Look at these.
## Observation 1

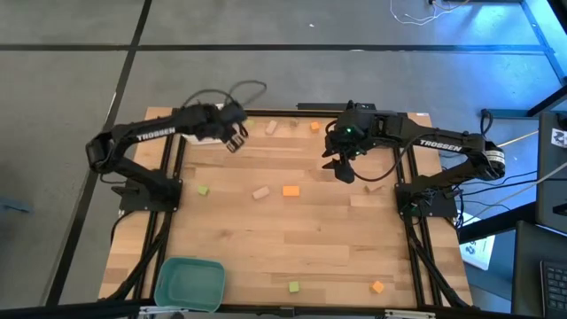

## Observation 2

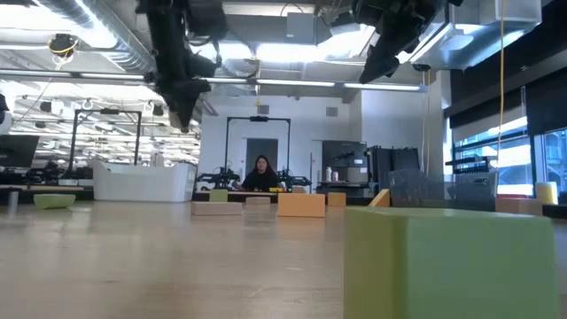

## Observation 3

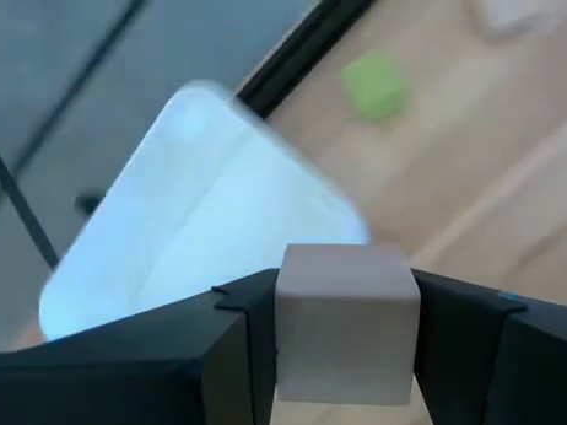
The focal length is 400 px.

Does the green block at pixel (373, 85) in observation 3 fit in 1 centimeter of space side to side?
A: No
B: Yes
A: No
